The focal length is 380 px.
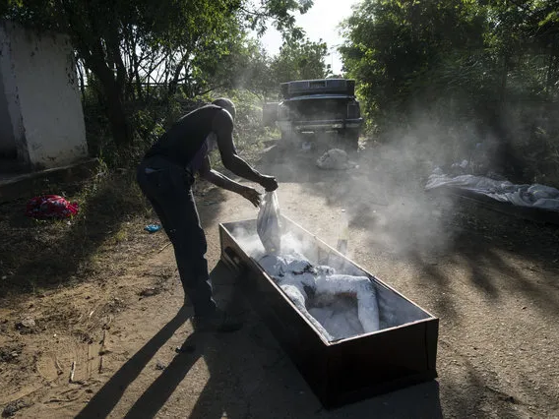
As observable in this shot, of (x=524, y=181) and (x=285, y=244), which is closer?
(x=285, y=244)

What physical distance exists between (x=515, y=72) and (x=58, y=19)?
27.0 ft

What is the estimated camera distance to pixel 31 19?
543 centimetres

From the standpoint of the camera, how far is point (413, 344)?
2296 mm

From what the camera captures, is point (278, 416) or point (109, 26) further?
point (109, 26)

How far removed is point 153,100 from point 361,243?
21.8ft

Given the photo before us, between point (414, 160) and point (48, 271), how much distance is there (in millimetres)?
7823

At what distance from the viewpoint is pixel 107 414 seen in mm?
2289

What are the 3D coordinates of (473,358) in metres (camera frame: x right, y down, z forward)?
(1.36, 1.04, 2.70)

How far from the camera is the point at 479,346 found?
9.23 ft

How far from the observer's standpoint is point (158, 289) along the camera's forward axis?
3.81 m

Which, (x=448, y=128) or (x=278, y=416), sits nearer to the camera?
(x=278, y=416)

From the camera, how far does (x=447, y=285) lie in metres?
3.71

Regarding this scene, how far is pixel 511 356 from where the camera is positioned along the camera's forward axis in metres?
2.70

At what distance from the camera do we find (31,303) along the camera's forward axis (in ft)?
11.5

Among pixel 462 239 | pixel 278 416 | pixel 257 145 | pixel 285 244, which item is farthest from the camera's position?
pixel 257 145

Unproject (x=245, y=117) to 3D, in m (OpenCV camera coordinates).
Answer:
(-1.60, -4.31, 17.81)

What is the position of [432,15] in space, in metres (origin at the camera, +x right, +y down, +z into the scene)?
(3.99, -5.08, 10.06)

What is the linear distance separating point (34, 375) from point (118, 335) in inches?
24.4

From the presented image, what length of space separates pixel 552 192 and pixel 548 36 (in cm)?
372

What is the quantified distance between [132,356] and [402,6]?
35.2 feet

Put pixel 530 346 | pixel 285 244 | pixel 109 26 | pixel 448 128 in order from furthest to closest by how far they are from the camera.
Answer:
pixel 448 128 > pixel 109 26 > pixel 285 244 > pixel 530 346

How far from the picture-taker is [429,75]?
31.5 ft
